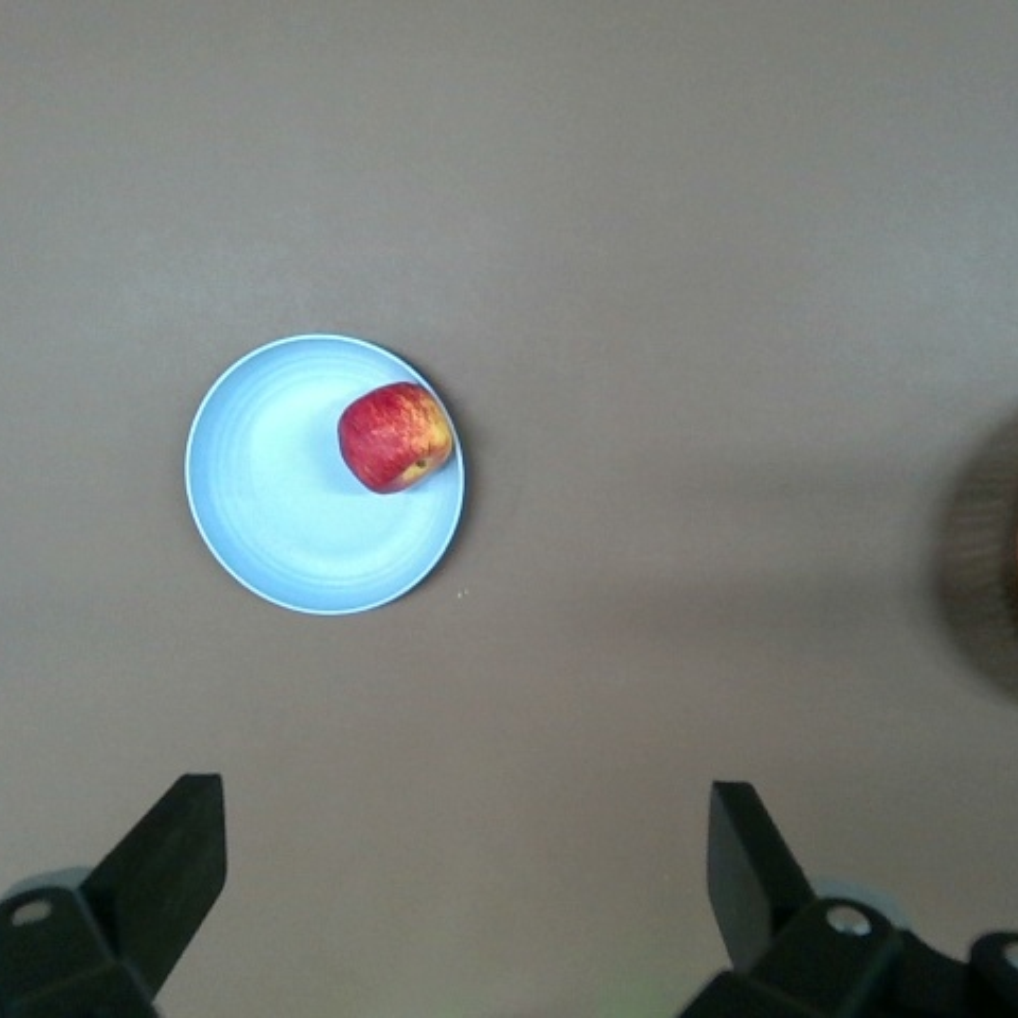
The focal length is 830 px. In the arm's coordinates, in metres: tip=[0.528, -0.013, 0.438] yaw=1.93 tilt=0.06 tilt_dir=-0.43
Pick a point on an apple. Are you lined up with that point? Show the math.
Apple: pixel (395, 440)
Going straight down, the gripper lands at: (530, 526)
Offset right in the image ~ -0.082 m
Offset up in the image ~ 0.067 m
Image right, in the arm's axes = (cos(yaw), sin(yaw)) = (cos(1.93), sin(1.93)) = (-0.352, 0.936)
Image up, in the arm's axes = (-sin(yaw), cos(yaw)) = (-0.936, -0.352)
Move = offset right * image right + offset up * image up = -0.082 * (-0.352, 0.936) + 0.067 * (-0.936, -0.352) = (-0.034, -0.100) m
New position = tip + move = (0.528, -0.013) + (-0.034, -0.100) = (0.494, -0.113) m
Distance to move = sqrt((-0.034)**2 + (-0.100)**2) = 0.106 m
Lined up (within 0.02 m)? 0.106 >= 0.02, so no
